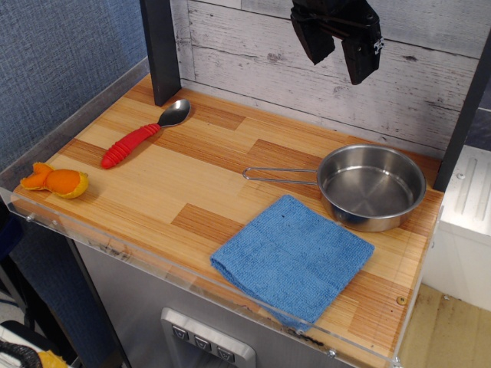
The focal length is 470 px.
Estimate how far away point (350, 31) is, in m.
0.378
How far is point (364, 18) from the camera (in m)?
0.353
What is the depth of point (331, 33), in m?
0.397
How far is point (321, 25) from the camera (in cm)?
40.0
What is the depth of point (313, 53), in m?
0.434
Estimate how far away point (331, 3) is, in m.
0.361
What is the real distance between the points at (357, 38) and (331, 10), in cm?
3.0
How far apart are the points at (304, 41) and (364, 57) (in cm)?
7.1
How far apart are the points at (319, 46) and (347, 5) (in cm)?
6.8
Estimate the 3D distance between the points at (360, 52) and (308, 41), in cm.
6.7
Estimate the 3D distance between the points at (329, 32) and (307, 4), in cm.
3.2
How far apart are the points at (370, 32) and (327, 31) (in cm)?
5.2
